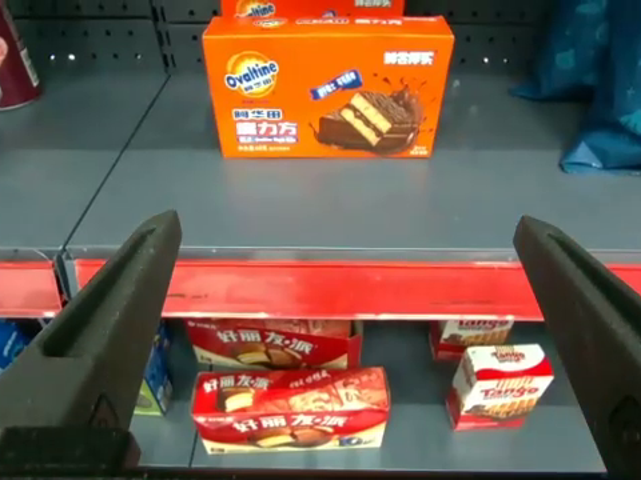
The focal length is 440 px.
**Question:** For my depth test, please say which of point 472,326 and point 196,20 is the farther object.
**Answer:** Point 472,326

**Question:** Depth reading at point 351,374?
**Answer:** 54.2 centimeters

**Question:** Which has the larger depth value, point 330,447 or point 601,328?
**Answer:** Point 330,447

**Question:** So how far away from us is point 357,27 in this picture?
**Answer:** 32.7 centimeters

**Question:** Work out how far point 601,328 is from point 357,27.
**Answer:** 30.1 centimeters

